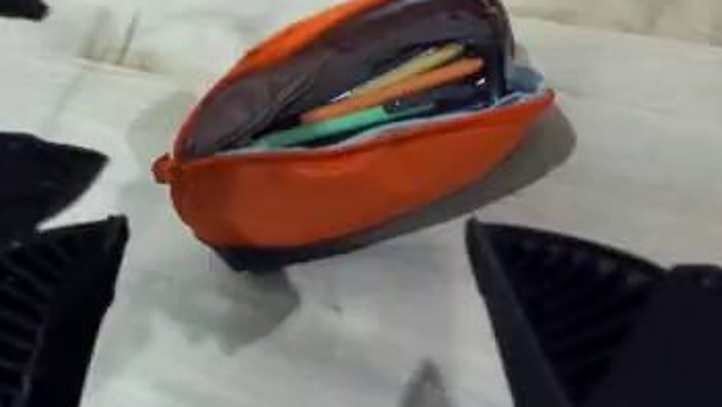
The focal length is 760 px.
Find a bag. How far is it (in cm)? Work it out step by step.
Location: (269, 201)
Opposite edges: (177, 211), (510, 36)
Size in pixels = sqrt((510 - 177)^2 + (211 - 36)^2) = 376 px
Physical size: about 21.7 cm
Depth = focal length * physical size / size in pixels = 760 * 21.7 / 376 = 43.9 cm
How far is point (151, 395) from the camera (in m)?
0.483
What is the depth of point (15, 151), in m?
0.292
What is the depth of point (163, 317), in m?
0.499
